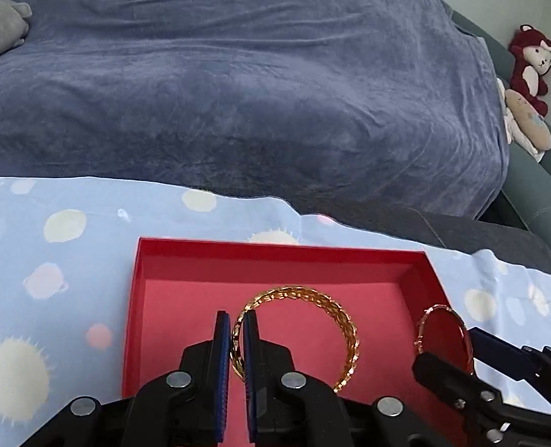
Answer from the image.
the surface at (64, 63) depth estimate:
586 mm
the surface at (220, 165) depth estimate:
720 mm
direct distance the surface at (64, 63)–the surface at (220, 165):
510 mm
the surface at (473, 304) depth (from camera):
306 mm
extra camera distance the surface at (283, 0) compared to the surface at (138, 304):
682 mm
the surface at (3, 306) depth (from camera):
163 mm
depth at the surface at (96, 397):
150 mm
